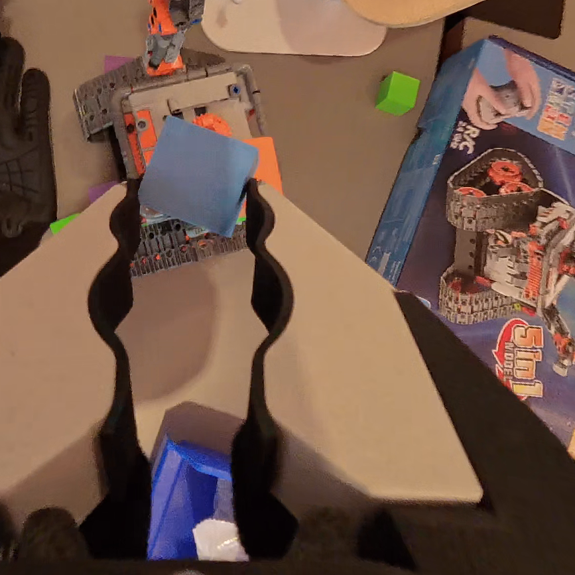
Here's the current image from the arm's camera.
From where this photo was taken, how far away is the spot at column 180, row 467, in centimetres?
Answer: 42.7 centimetres
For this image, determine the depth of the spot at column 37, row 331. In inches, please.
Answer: 3.1 inches
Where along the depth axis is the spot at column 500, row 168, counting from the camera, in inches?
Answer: 17.7 inches
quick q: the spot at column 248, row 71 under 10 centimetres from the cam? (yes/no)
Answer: no
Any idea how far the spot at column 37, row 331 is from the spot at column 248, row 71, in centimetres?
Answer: 29.6 centimetres
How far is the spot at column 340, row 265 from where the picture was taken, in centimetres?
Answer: 10.4 centimetres
